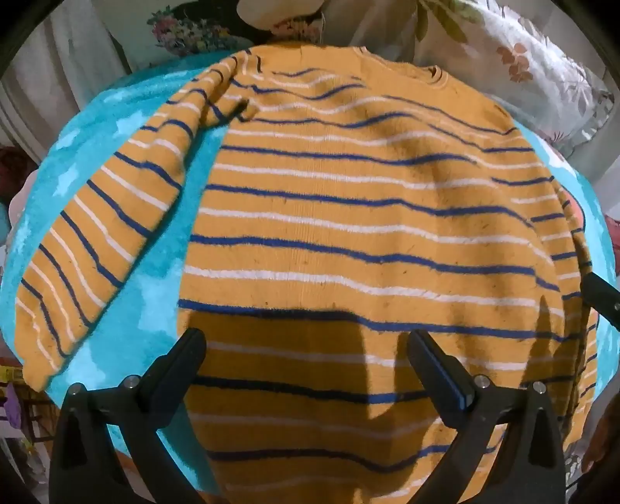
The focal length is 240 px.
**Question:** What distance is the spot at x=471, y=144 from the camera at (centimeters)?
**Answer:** 18.0 cm

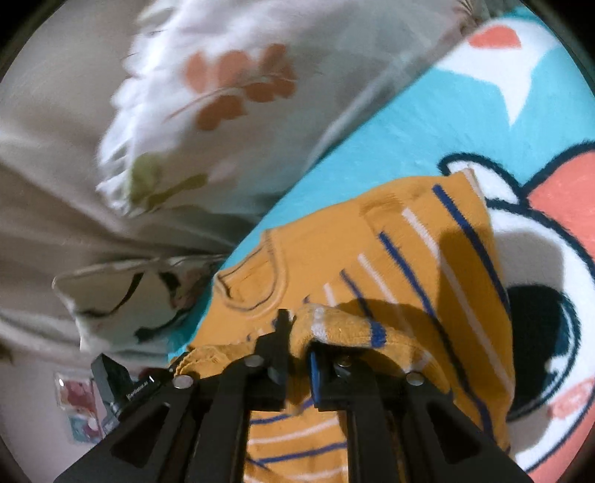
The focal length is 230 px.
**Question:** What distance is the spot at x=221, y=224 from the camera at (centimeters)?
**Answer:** 34.5 cm

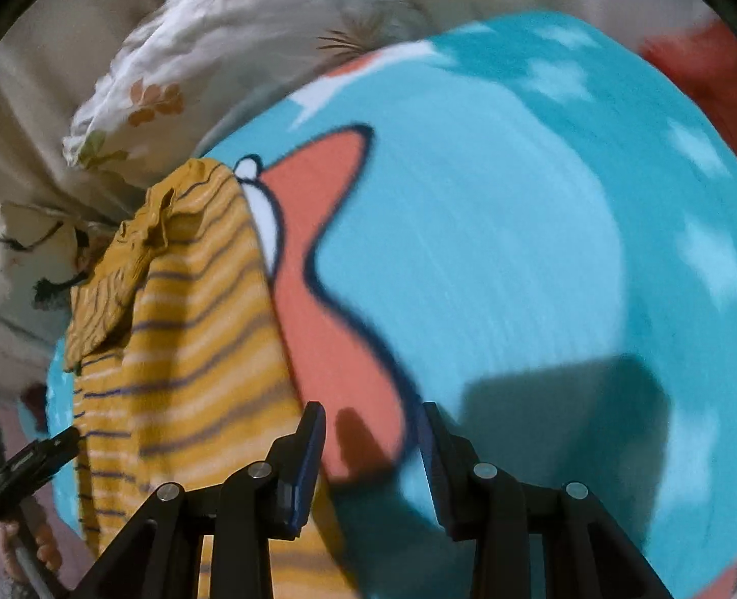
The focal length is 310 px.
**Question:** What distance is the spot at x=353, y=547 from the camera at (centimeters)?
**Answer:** 10.4 cm

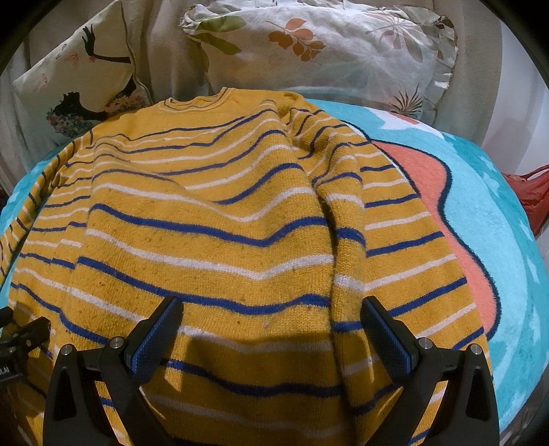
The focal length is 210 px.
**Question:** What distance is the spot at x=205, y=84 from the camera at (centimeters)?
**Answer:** 31.9 cm

